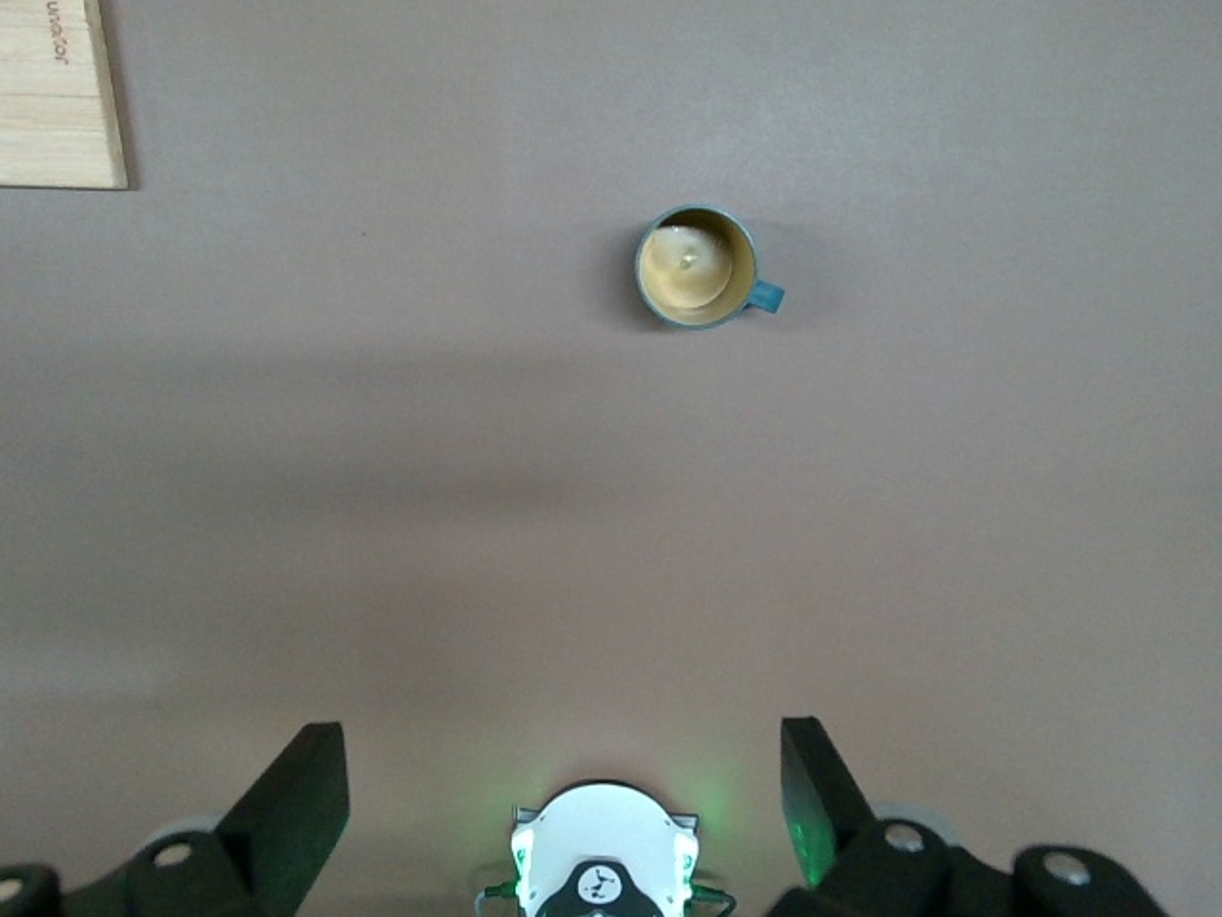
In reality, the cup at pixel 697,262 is 91 millimetres wide.
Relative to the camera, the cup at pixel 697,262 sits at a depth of 581 millimetres.
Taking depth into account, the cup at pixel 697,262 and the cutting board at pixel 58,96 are 497 millimetres apart.
